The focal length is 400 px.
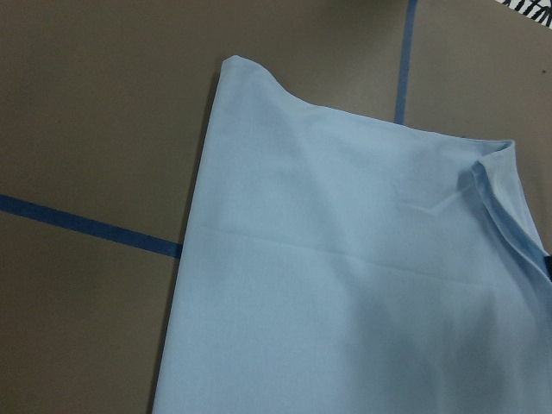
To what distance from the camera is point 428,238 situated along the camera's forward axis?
0.34 meters

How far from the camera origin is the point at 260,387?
261 millimetres

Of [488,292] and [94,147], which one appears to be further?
[488,292]

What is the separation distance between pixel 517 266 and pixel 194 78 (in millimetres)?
322

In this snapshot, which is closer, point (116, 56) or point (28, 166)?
point (28, 166)

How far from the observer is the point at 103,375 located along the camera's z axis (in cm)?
23.7

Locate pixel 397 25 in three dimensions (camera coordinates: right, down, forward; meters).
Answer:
(0.125, -0.190, 0.414)

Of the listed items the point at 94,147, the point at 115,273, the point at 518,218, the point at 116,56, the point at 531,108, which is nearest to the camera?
the point at 115,273

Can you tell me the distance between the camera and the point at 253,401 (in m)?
0.26

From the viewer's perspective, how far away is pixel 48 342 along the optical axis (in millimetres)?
234

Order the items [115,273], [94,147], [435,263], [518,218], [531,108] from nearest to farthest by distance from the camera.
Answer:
1. [115,273]
2. [94,147]
3. [435,263]
4. [518,218]
5. [531,108]

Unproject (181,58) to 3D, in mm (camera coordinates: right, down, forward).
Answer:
(-76, -121, 322)

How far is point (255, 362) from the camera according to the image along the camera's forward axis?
0.867ft

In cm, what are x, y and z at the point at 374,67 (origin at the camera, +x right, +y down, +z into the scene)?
(9.5, -13.6, 38.6)

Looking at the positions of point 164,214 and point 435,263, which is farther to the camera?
point 435,263

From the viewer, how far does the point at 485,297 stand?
1.104ft

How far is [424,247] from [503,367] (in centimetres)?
11.3

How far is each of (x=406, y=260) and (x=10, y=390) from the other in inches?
10.97

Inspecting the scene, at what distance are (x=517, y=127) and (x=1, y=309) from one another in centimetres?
48.0

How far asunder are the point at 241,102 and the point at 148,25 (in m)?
0.10

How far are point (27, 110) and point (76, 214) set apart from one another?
0.08m

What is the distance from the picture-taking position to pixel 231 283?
0.898ft

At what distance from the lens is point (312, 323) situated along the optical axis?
28.3 centimetres
